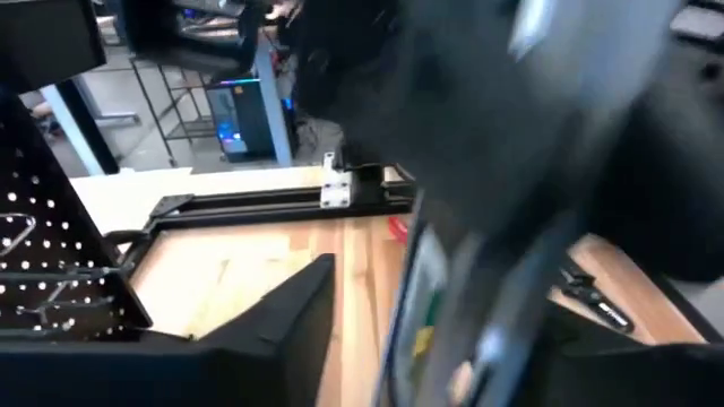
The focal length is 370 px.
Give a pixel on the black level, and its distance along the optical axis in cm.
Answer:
(595, 303), 44.1 cm

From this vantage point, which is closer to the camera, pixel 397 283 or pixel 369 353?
pixel 369 353

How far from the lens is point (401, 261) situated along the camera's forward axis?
1.746 ft

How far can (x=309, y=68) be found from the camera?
0.281 ft

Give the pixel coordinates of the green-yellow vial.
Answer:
[424,339]

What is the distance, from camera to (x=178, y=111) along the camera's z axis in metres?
3.05

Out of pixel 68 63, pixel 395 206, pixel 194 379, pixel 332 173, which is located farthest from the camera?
pixel 332 173

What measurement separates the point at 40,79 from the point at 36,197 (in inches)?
6.74

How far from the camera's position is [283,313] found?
68 mm

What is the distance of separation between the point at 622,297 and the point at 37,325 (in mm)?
618

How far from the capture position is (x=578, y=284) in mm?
462

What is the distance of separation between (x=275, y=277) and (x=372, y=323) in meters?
0.16

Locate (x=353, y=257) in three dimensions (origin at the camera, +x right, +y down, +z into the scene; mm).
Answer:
(-16, 75, 545)

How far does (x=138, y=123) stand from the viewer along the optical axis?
319.5 cm

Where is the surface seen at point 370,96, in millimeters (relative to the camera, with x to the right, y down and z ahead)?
(1, -23, 77)

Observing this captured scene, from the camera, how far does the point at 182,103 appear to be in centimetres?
308.1

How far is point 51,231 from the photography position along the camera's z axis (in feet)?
1.05

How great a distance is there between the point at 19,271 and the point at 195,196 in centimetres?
38.7

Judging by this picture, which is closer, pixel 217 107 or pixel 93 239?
pixel 93 239
